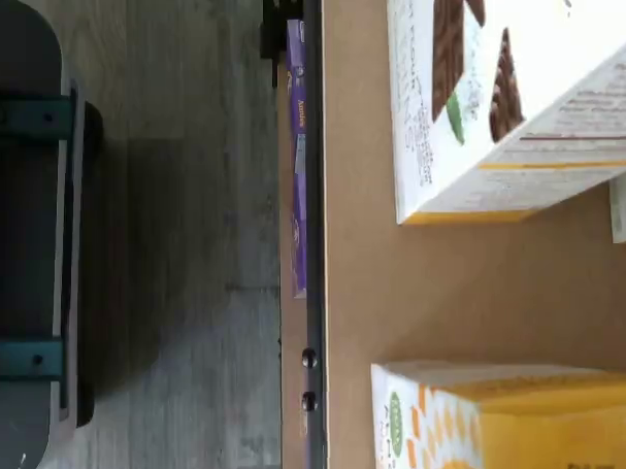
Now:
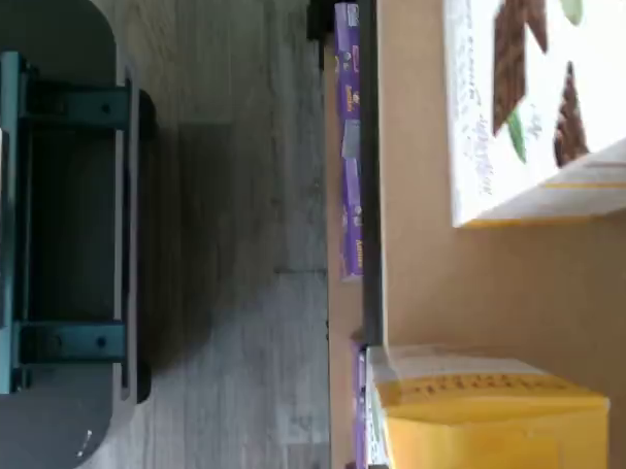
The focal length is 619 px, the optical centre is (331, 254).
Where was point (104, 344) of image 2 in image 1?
[41, 362]
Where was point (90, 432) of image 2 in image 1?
[24, 455]
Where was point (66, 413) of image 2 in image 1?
[0, 435]
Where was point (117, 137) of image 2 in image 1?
[60, 148]
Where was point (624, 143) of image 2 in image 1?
[558, 107]
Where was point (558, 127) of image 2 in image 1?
[494, 99]
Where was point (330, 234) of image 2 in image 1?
[283, 251]
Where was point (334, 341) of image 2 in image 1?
[287, 360]
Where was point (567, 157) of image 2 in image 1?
[503, 129]
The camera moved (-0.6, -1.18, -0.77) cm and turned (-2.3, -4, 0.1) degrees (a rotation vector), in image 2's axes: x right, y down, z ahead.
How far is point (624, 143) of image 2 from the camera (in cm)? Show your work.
Same point in image 1: (558, 107)
Lens distortion: small
Corrected for the turn = (558, 107) rotated by (2.3, 4, -0.1) degrees = (611, 75)
Shift in y = 75 − 143 = -68 px
Pixels from centre = 75 − 254 = -179 px
Depth = (focal length × move down − pixels from centre × move ahead) / shift = (619 × (-1.18) − (-179) × (-0.77)) / (-68) = (-730.42 − 137.83) / (-68) = -868.25 / (-68) = 12.8 cm
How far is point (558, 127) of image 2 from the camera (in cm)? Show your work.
Same point in image 1: (494, 99)
Lens distortion: small
Corrected for the turn = (494, 99) rotated by (2.3, 4, -0.1) degrees = (543, 68)
Shift in y = 68 − 127 = -59 px
Pixels from centre = 68 − 254 = -186 px
Depth = (focal length × move down − pixels from centre × move ahead) / shift = (619 × (-1.18) − (-186) × (-0.77)) / (-59) = (-730.42 − 143.22) / (-59) = -873.64 / (-59) = 14.8 cm
